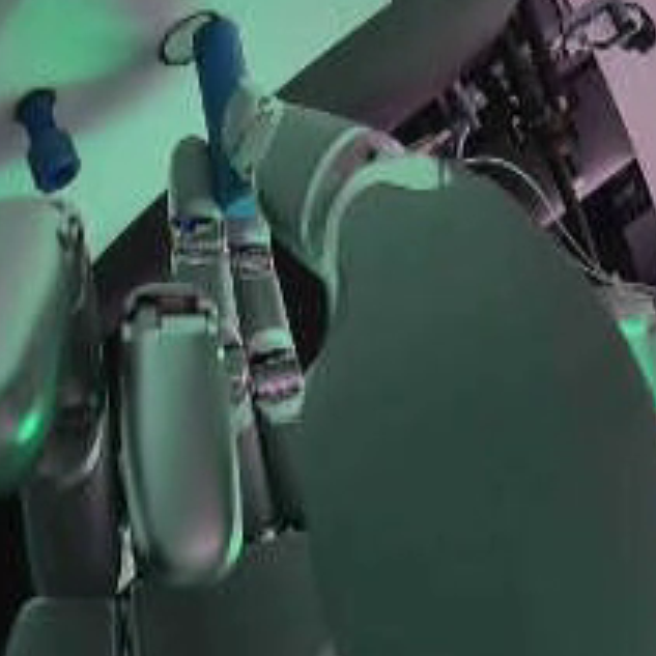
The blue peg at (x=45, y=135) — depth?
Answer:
9.0 centimetres
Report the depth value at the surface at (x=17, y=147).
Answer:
10.2 centimetres
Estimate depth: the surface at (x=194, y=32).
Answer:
12.0 centimetres
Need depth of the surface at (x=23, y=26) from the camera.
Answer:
7.0 centimetres
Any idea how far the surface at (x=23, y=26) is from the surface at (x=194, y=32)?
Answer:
6.1 centimetres
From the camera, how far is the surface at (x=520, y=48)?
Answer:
47.4 centimetres
